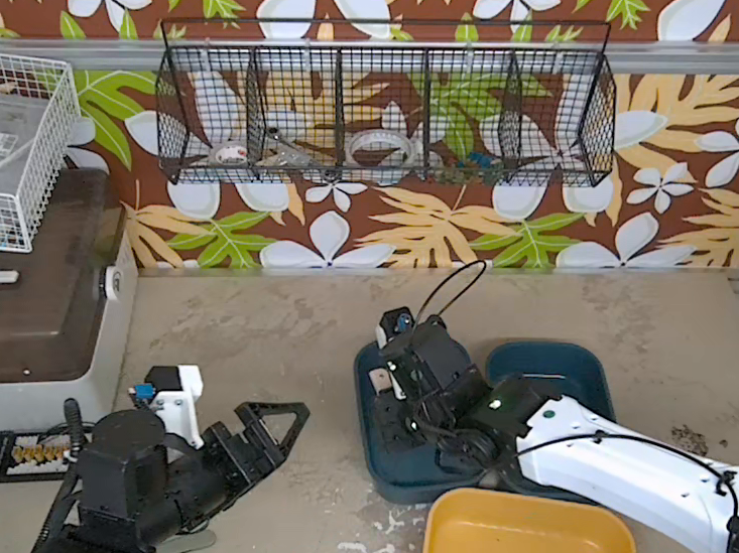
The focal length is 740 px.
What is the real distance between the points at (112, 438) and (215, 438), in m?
0.11
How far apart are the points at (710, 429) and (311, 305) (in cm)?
62.3
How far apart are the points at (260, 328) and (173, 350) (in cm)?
13.6
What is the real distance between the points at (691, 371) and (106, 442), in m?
0.86
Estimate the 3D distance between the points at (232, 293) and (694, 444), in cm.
73.1
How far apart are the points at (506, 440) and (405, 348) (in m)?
0.12
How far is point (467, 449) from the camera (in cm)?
62.3
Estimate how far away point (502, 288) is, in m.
1.22
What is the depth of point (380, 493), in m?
0.97
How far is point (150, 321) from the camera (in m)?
1.17
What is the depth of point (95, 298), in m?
1.00
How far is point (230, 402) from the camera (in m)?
1.07
